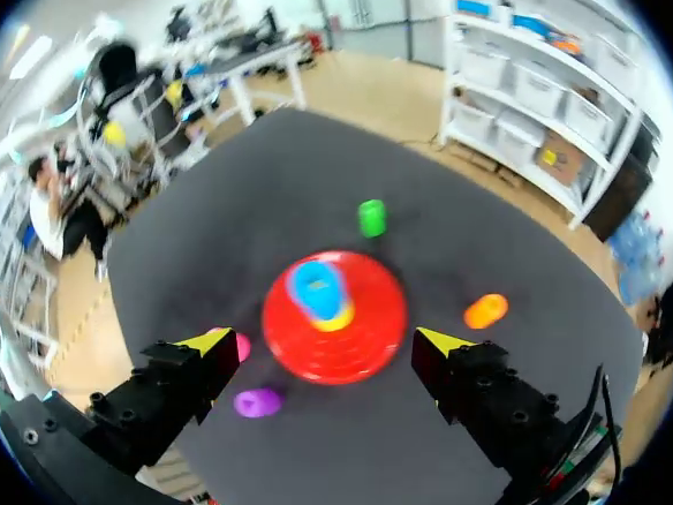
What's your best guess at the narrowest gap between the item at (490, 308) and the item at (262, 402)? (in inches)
9.6 inches
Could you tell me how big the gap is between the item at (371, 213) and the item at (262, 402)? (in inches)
9.6 inches
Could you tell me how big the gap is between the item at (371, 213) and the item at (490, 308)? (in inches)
6.3 inches
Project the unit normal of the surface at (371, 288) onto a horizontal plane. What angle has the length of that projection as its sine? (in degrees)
3°
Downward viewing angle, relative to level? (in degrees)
60°
